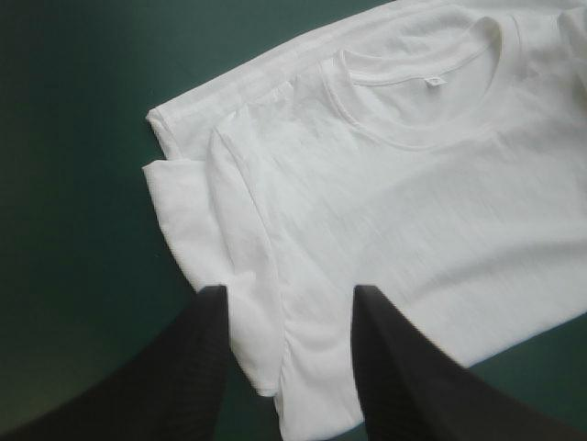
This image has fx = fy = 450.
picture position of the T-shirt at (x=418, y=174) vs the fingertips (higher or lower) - Higher.
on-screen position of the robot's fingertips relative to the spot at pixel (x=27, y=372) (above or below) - Above.
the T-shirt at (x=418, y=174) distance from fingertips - 30.4 cm.
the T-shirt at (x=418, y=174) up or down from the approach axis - Down.
